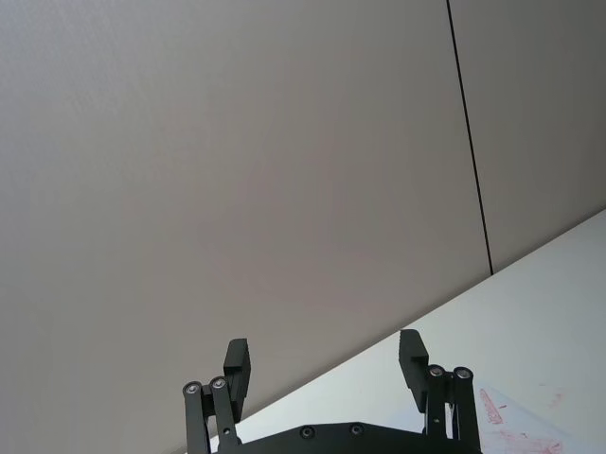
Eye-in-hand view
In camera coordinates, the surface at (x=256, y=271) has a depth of 400 millimeters.
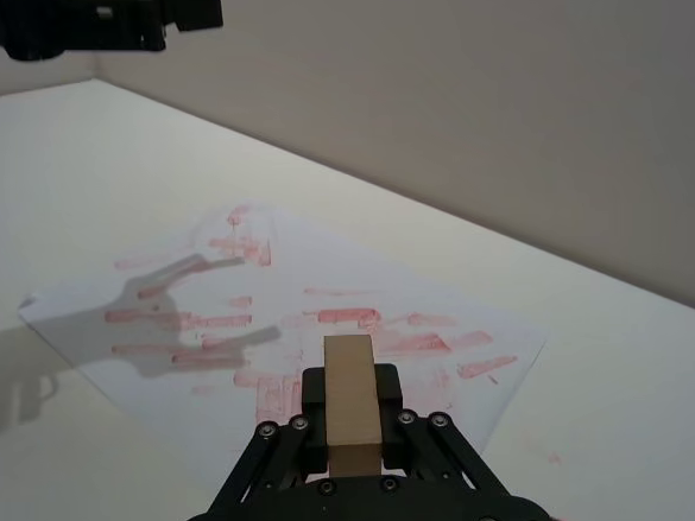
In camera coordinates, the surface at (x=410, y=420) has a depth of 144 millimeters.
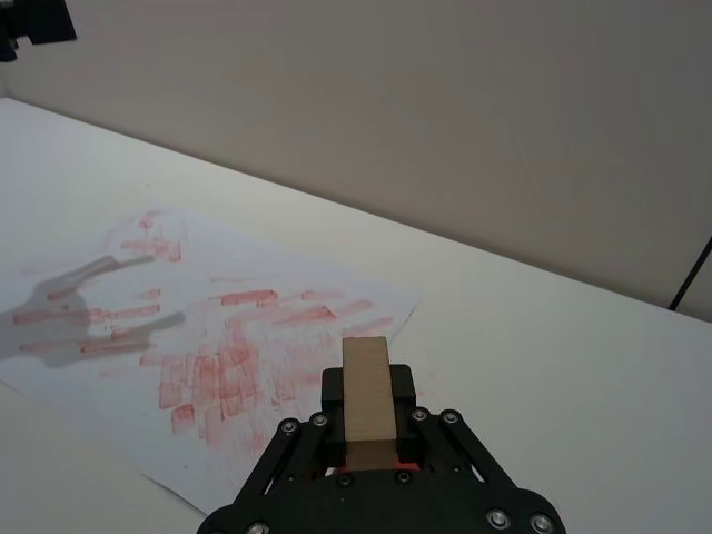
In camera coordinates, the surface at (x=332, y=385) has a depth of 157 millimeters.
